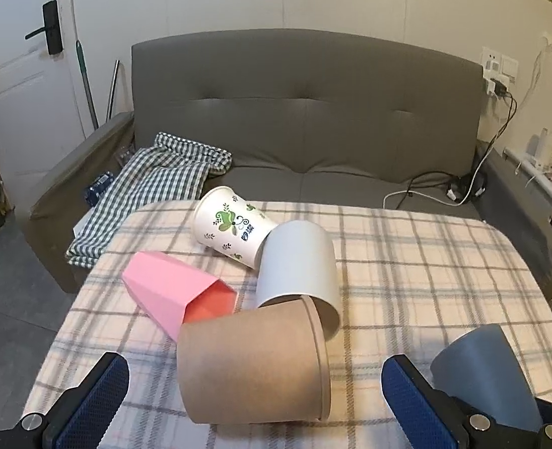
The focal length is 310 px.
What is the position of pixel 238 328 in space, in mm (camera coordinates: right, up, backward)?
(-22, -62, -178)

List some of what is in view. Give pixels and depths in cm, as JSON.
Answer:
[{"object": "pink cup", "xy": [175, 286], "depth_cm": 23.0}, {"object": "brown paper cup", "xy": [256, 367], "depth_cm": 16.0}, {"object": "flower-printed cup", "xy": [230, 225], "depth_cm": 30.4}, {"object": "white cup", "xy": [301, 266], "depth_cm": 23.9}, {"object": "grey sofa", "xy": [306, 124], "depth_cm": 91.8}]

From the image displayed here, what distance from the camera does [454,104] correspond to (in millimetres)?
814

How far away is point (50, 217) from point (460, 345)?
86.1 cm

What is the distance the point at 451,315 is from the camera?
282mm

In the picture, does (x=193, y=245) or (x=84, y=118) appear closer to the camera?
(x=193, y=245)

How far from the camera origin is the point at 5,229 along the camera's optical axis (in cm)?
128.0

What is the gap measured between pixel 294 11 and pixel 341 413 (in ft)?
3.44

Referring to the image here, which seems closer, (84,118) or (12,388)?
(12,388)

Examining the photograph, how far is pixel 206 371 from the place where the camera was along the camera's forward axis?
0.16m

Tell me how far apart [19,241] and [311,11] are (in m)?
1.64

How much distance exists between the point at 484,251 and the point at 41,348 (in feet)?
3.86

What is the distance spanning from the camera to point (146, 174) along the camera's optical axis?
815 mm

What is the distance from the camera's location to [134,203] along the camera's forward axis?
29.20 inches

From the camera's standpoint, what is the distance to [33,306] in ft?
2.85

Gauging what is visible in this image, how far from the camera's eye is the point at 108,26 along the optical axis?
866 mm

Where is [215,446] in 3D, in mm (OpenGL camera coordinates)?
(-42, -156, -177)

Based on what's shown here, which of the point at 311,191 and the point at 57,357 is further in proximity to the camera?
the point at 311,191
